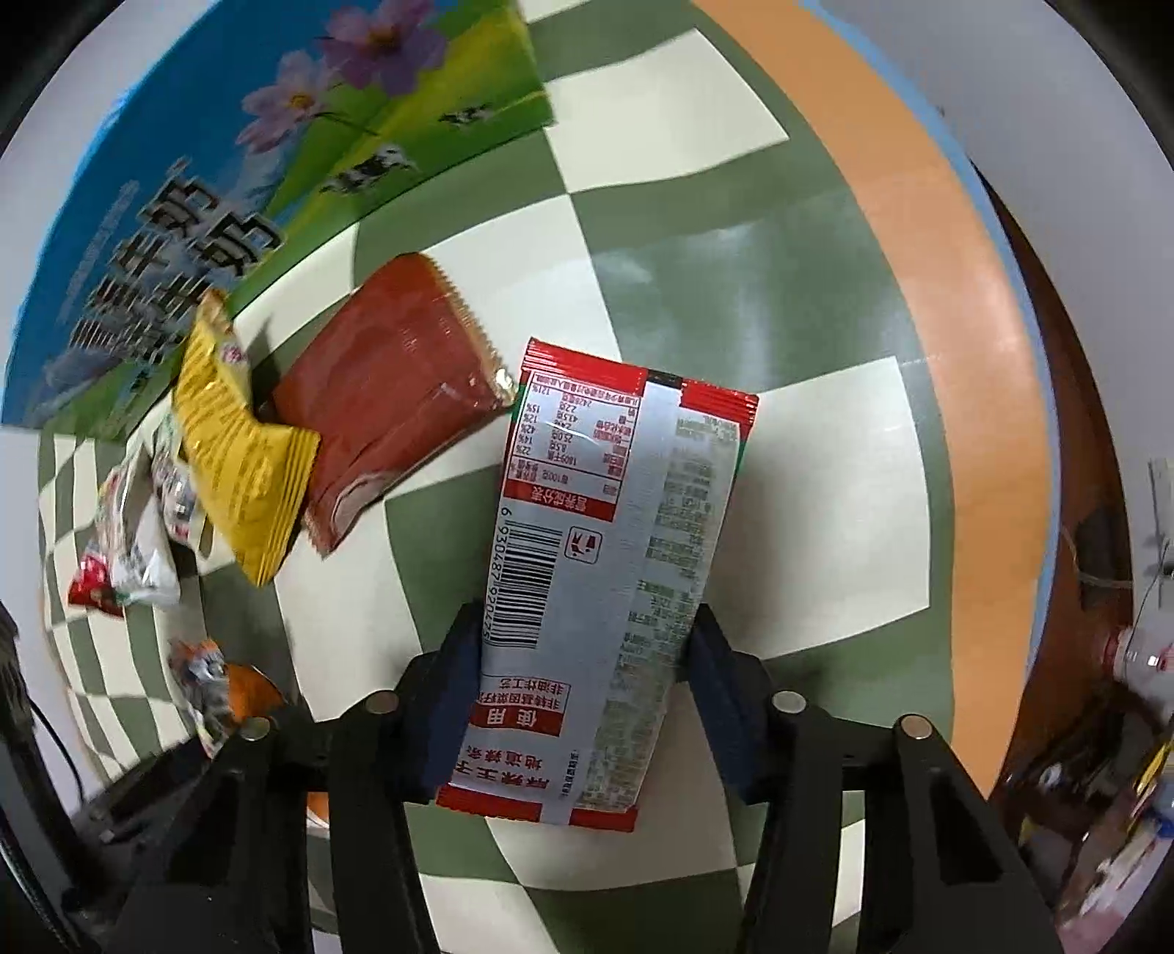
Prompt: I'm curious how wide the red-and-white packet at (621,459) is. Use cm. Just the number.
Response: 5.1

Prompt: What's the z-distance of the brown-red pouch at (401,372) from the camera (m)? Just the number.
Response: 0.123

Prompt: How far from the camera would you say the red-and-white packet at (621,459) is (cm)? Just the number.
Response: 10.3

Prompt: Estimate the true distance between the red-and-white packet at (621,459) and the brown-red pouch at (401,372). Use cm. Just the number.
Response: 7.1

